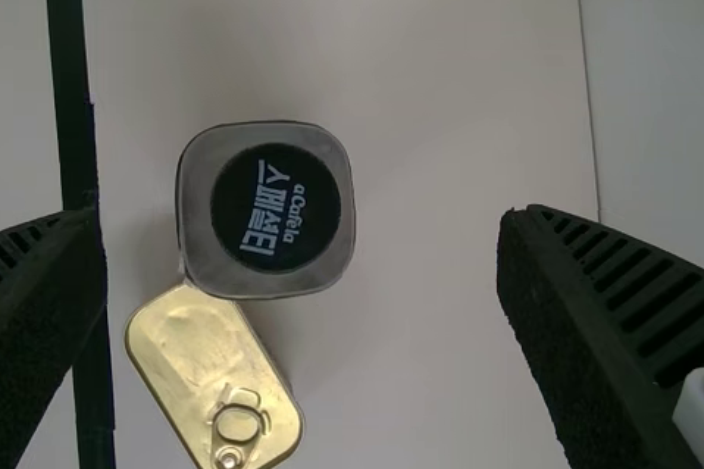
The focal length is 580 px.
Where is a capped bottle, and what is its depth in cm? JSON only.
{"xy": [265, 210], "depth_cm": 16.8}
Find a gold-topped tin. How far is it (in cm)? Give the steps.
Location: (212, 384)
Edge pixels: (162, 296), (267, 468)
Span in the image = √((267 − 162)² + (468 − 296)²) = 202 px
Actual span ≈ 9.8 cm
Depth = focal length × actual span / span in the image = 580 × 9.8 / 202 = 28.1 cm
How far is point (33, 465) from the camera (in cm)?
30.2
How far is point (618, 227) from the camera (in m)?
0.358
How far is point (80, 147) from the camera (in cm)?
31.5
